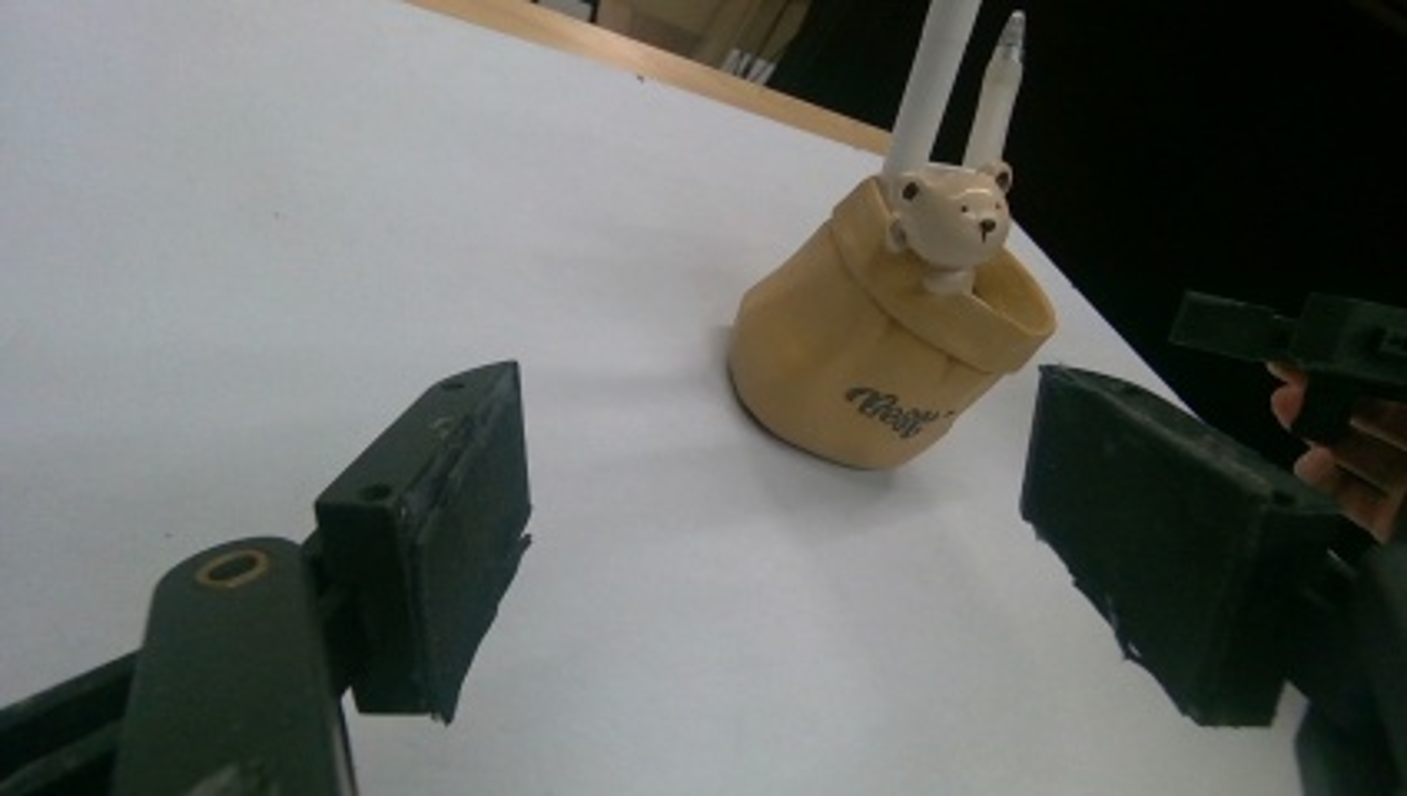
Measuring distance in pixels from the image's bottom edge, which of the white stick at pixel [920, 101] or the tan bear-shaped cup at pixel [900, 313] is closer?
the tan bear-shaped cup
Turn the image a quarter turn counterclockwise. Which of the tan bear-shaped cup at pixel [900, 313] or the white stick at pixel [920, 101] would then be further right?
the tan bear-shaped cup
